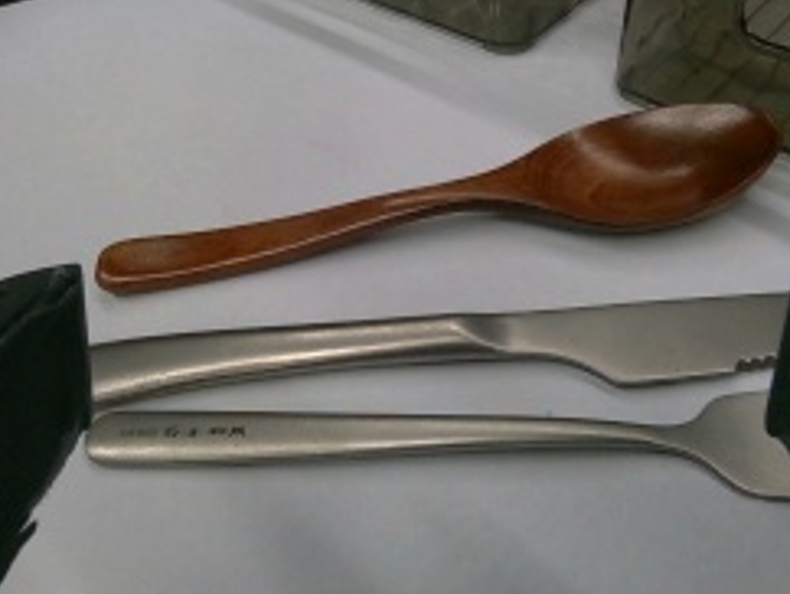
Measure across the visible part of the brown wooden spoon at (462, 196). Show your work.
Real size ≈ 17.8 cm
Endpoints: (105, 248), (777, 152)
Size in the image = √((777 - 105)² + (248 - 152)²) = 679 px
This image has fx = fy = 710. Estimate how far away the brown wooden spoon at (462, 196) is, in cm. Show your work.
Distance = focal length × real size / size in the image = 710 × 17.8 / 679 = 18.6 cm
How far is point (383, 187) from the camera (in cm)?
20.8
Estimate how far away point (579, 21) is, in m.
0.255
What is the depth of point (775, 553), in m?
0.127
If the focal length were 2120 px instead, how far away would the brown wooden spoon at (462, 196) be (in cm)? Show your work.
Distance = focal length × real size / size in the image = 2120 × 17.8 / 679 = 55.6 cm
